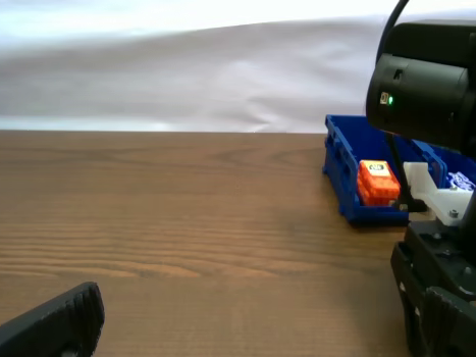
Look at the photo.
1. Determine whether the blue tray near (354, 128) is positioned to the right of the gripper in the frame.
yes
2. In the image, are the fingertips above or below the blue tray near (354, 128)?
below
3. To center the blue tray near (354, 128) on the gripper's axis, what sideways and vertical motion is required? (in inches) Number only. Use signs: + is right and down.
4.7, 2.7
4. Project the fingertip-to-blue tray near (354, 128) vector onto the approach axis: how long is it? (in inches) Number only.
16.0
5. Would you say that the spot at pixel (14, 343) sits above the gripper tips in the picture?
no
